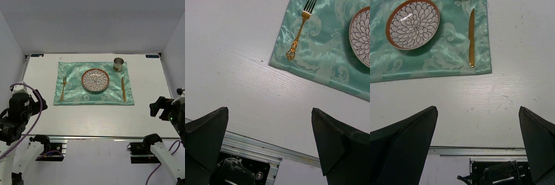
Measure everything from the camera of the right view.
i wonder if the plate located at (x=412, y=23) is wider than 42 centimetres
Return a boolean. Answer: false
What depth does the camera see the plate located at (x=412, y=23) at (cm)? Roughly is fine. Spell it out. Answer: fifty-six centimetres
